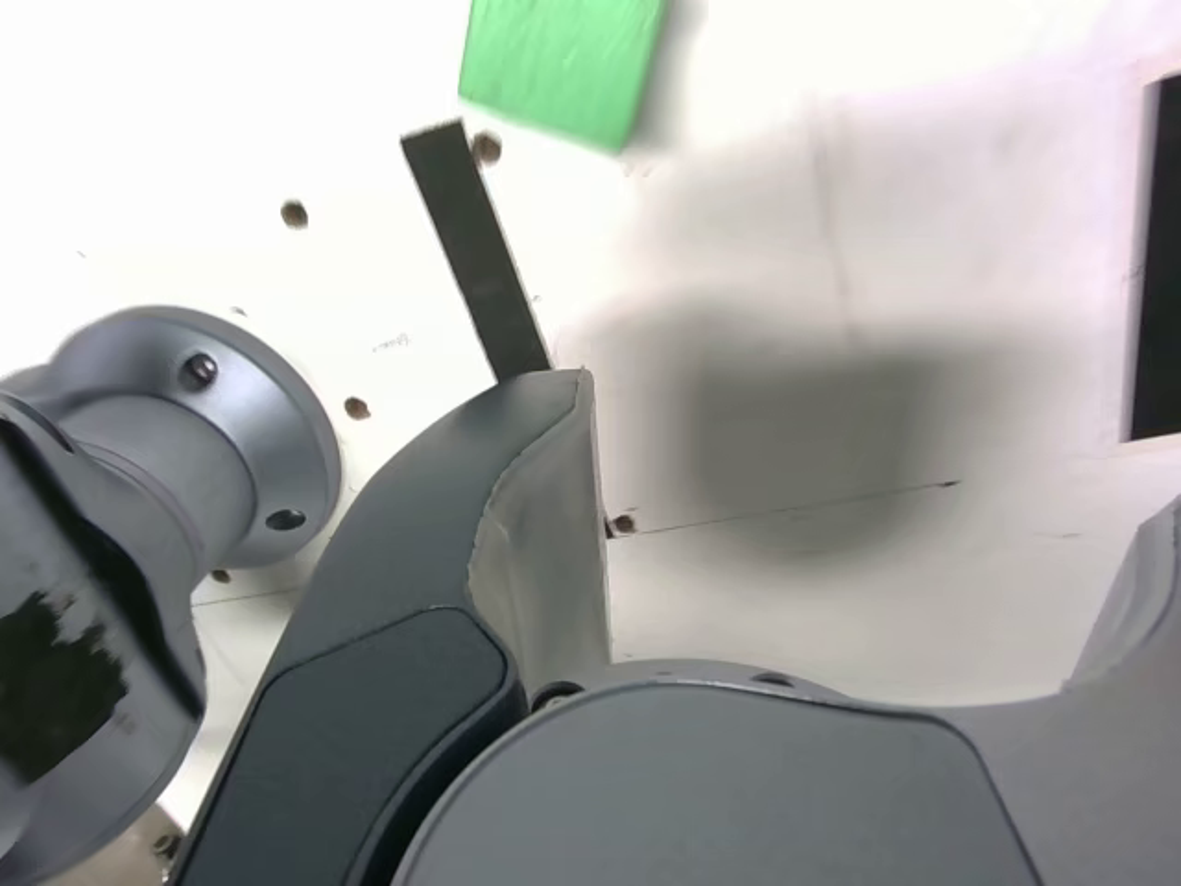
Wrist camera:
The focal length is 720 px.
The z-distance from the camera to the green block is 15 cm.
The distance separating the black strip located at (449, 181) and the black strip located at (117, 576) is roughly 14 cm.
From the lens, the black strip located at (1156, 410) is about 22 cm away.
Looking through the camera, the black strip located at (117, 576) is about 18 cm away.
